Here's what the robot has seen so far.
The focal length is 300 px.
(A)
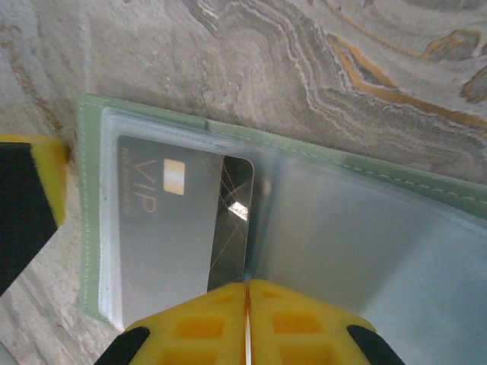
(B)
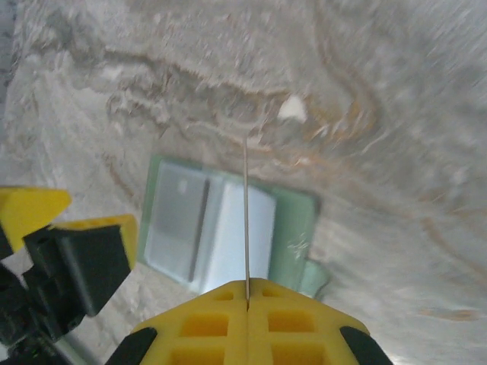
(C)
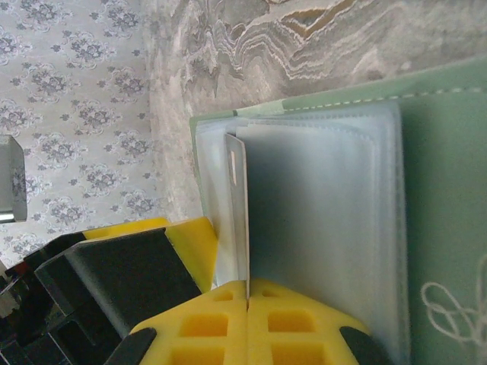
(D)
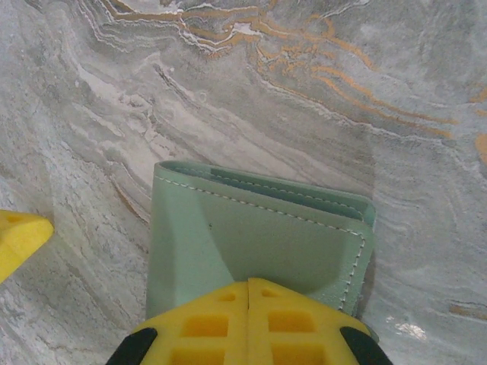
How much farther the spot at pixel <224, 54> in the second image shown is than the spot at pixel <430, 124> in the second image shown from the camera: 8 cm.
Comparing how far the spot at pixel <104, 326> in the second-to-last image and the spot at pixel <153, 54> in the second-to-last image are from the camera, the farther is the spot at pixel <153, 54> in the second-to-last image.
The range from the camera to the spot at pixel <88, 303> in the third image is 11 cm.
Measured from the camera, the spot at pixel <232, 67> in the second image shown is 23 cm away.
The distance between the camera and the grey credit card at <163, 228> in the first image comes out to 12 cm.
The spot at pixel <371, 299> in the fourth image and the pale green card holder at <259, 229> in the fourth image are 4 cm apart.
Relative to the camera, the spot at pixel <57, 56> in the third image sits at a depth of 50 cm.
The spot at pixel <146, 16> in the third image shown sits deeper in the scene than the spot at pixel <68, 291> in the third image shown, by 32 cm.
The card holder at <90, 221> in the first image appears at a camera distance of 14 cm.
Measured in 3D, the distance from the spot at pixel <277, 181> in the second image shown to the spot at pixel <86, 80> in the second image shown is 29 cm.
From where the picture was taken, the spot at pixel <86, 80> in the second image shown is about 35 cm away.
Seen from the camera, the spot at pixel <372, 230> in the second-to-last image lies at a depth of 6 cm.
